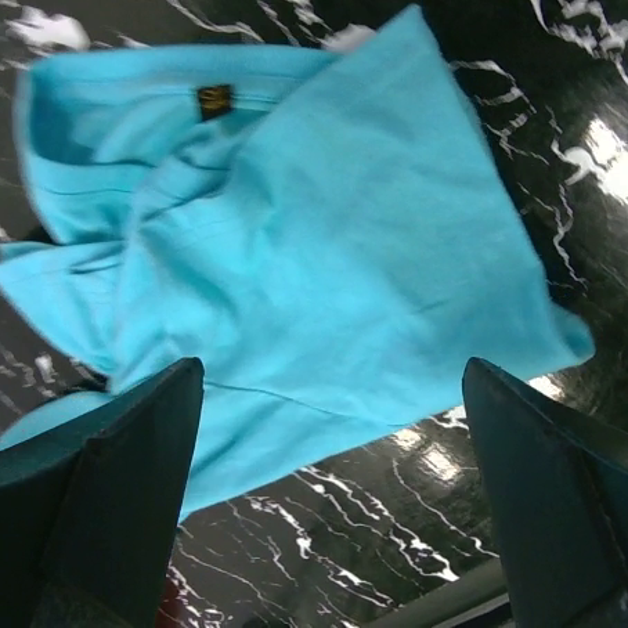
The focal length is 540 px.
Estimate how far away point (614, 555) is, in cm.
7.0
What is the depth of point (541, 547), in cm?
9.5
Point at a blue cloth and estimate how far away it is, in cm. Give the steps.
Position in the image: (321, 239)
Opposite edges: (156, 48), (317, 459)
Apparent span = sqrt((317 - 156)^2 + (459 - 48)^2) = 441 px
Actual span: about 20.7 cm
Distance from the camera = focal length * actual span / apparent span = 540 * 20.7 / 441 = 25.3 cm
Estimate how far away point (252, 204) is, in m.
0.231
